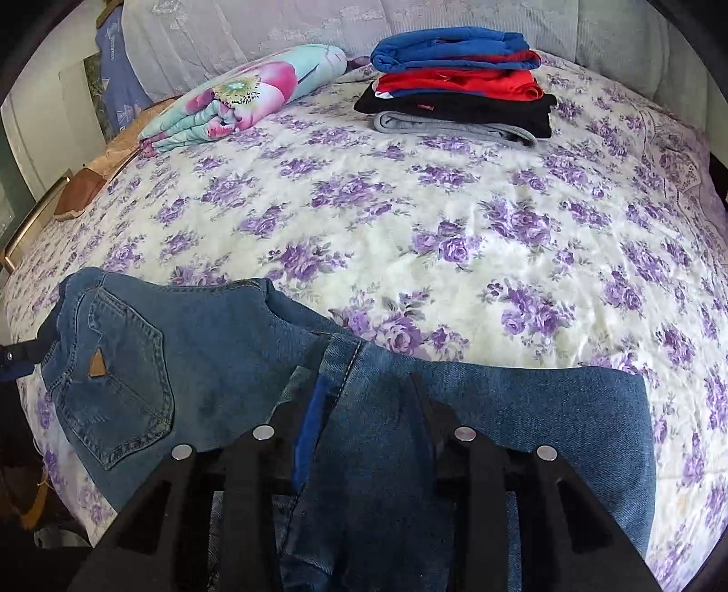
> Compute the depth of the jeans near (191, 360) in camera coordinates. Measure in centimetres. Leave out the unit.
13.6
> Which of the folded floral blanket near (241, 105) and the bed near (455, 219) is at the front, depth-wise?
bed
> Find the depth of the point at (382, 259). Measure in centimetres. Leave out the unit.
18.6
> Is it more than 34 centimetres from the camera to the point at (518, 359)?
no
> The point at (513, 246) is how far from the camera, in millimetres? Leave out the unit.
189
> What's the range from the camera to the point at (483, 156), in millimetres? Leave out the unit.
272
